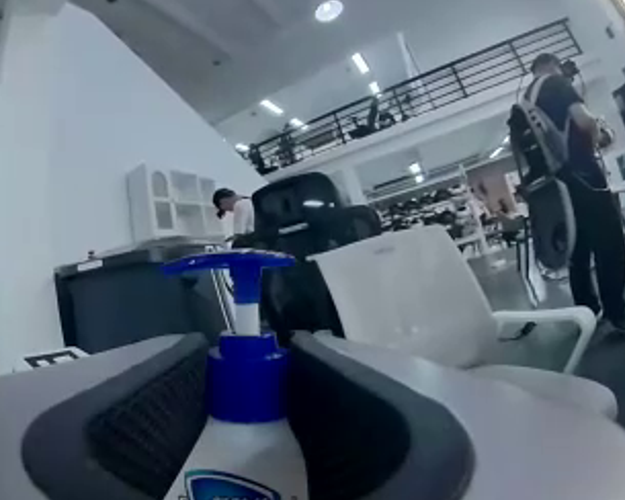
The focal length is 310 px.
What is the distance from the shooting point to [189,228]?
2658 millimetres

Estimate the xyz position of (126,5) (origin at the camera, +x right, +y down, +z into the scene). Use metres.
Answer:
(-3.027, -4.061, 3.528)

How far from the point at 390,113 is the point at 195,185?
4222mm

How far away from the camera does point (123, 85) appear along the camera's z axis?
2350 millimetres

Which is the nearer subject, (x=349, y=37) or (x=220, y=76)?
(x=349, y=37)

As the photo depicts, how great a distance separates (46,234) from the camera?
93.9cm

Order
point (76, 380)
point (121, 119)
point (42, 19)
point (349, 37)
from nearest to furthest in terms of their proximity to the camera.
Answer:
point (76, 380) → point (42, 19) → point (121, 119) → point (349, 37)

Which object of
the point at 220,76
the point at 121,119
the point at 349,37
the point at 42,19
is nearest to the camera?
the point at 42,19

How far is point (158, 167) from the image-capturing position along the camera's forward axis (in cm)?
240.4

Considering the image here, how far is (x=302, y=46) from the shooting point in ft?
17.234

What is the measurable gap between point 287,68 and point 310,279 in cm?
573.0

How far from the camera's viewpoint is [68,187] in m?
1.778

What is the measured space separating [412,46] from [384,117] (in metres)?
1.498

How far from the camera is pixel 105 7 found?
3.402m

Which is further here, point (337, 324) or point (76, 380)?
point (337, 324)

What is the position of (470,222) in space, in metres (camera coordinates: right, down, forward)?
(2.755, -0.402, 5.315)

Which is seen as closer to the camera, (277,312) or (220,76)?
(277,312)

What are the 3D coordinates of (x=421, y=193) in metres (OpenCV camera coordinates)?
(1.965, -0.956, 5.515)

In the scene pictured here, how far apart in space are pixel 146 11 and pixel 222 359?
617.6cm

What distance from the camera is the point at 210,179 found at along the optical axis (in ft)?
9.993

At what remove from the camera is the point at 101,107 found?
6.878 feet

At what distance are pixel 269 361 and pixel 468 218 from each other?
232.86 inches

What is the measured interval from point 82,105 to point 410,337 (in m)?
2.774
